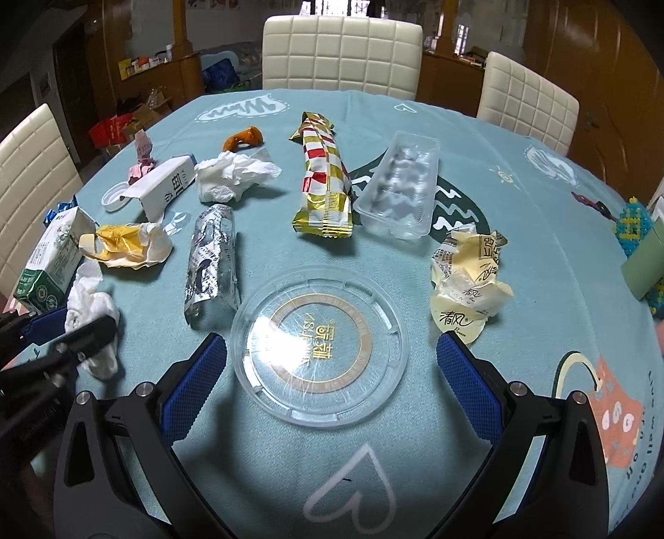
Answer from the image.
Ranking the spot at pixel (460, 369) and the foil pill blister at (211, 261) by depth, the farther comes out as the foil pill blister at (211, 261).
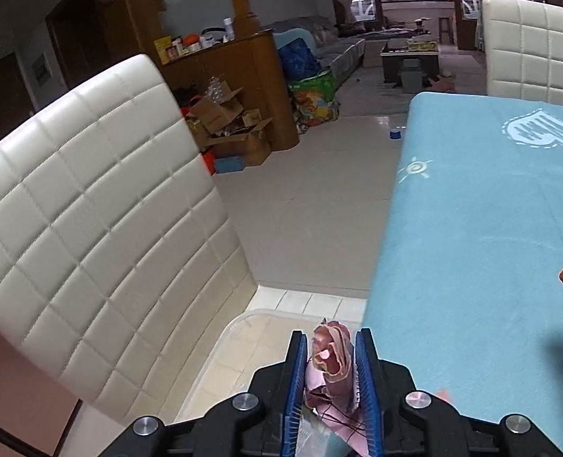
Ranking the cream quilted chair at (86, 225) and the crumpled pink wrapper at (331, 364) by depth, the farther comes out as the cream quilted chair.
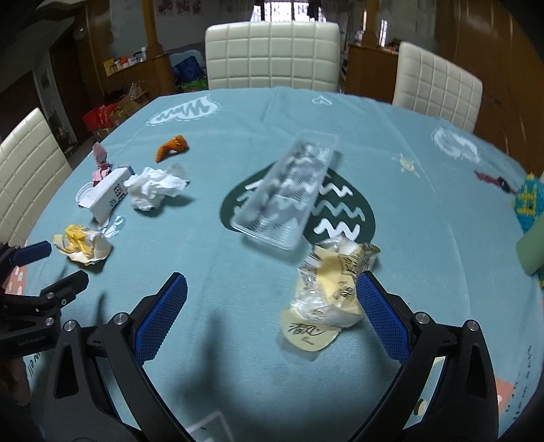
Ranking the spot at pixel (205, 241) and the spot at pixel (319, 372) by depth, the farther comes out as the spot at pixel (205, 241).
